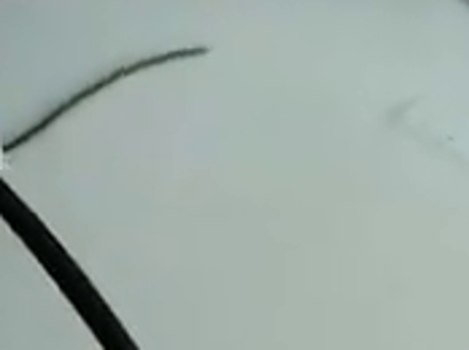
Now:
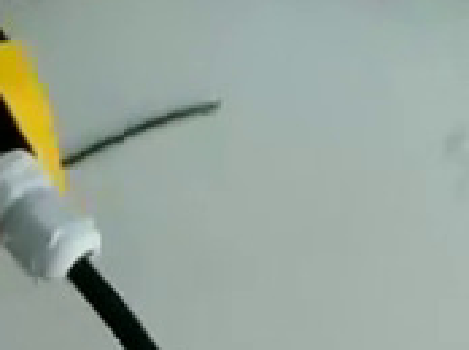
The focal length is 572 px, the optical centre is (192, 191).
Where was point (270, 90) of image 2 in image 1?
[211, 72]
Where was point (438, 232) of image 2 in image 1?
[386, 197]
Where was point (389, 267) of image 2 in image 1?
[338, 233]
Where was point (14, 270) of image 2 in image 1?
out of view
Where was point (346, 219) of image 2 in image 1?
[291, 189]
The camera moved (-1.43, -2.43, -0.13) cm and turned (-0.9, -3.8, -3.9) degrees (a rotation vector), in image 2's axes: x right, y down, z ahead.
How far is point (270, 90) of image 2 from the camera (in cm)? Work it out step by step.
Same point in image 1: (211, 72)
Lens distortion: small
With the camera's turn undone = (211, 72) rotated by (0.9, 3.8, 3.9) degrees = (258, 65)
Shift in y = 65 − 90 = -25 px
Pixels from centre = 65 − 191 = -126 px
Depth = (focal length × move down − pixels from centre × move ahead) ÷ shift = (572 × (-2.43) − (-126) × (-0.13)) ÷ (-25) = (-1389.96 − 16.38) ÷ (-25) = -1406.34 ÷ (-25) = 56.3 cm
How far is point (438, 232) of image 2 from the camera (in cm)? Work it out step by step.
Same point in image 1: (386, 197)
Lens distortion: too large to triangulate
Estimated depth ≈ 44.6 cm
